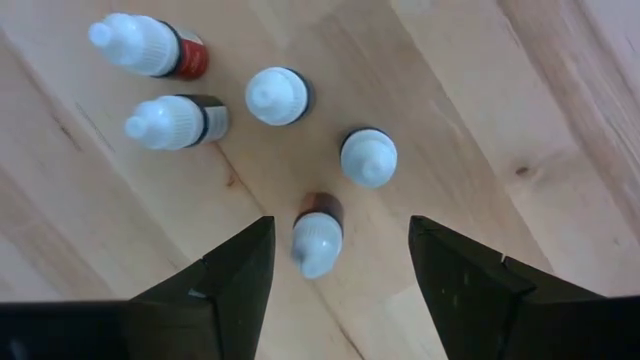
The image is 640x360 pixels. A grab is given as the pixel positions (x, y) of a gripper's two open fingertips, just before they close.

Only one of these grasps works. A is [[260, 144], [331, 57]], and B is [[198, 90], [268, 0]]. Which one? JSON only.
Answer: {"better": "A", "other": "misses"}

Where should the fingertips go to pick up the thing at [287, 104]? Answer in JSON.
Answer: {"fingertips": [[286, 152], [294, 40]]}

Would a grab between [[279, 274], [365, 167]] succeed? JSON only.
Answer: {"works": false, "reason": "blocked"}

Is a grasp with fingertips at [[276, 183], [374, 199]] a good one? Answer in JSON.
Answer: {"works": false, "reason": "blocked"}

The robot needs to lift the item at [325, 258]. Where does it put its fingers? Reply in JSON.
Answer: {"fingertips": [[272, 210], [366, 230]]}

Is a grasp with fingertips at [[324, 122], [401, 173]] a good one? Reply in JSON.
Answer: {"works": true}

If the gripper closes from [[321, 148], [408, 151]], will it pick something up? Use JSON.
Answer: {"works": true}

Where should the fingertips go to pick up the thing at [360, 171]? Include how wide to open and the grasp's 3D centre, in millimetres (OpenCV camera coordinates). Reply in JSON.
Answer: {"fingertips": [[317, 144], [411, 151]], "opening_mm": 35, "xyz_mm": [17, -12, 122]}

